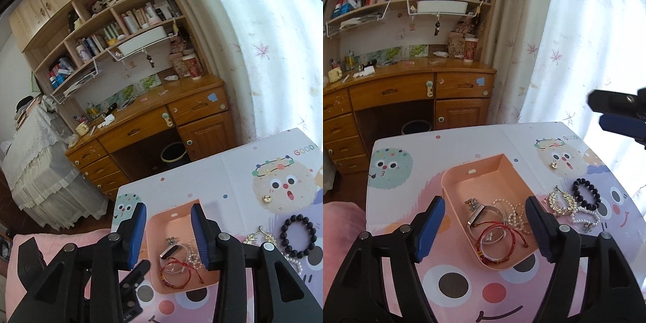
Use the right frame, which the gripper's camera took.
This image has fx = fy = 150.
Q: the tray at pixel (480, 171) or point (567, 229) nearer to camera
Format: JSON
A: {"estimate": "point (567, 229)"}
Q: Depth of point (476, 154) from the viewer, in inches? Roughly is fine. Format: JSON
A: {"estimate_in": 14}
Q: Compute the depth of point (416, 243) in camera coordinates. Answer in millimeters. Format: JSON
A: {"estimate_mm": 66}
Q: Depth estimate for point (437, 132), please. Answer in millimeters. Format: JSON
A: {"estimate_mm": 388}
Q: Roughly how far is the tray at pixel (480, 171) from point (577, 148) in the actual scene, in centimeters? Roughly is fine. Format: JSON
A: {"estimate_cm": 36}
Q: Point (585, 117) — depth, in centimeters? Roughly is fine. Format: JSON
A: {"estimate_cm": 46}
